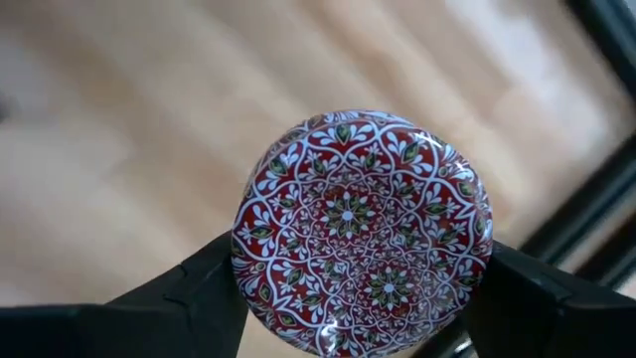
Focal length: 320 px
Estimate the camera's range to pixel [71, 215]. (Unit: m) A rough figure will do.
roughly 0.20m
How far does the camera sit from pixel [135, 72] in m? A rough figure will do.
roughly 0.19m
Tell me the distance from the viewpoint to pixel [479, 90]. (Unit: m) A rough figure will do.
roughly 0.22m
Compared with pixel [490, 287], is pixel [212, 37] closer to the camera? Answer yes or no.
no
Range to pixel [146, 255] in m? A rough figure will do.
roughly 0.21m
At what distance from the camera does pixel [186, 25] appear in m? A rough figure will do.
roughly 0.19m
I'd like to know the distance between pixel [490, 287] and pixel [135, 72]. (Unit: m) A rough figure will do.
roughly 0.22m
